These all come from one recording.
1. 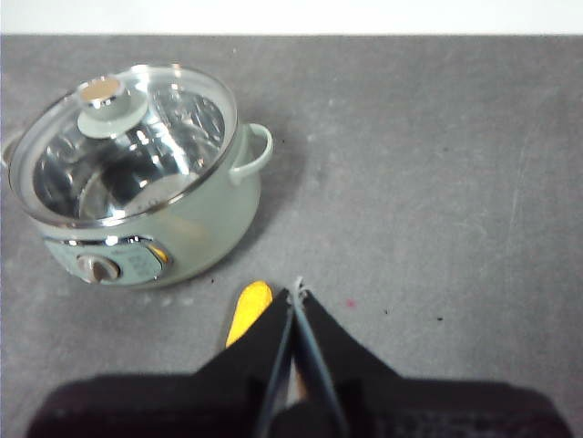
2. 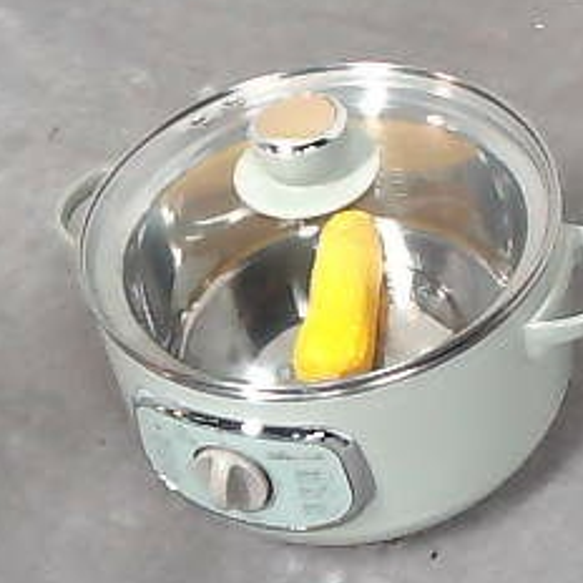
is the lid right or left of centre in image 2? right
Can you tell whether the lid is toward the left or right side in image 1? left
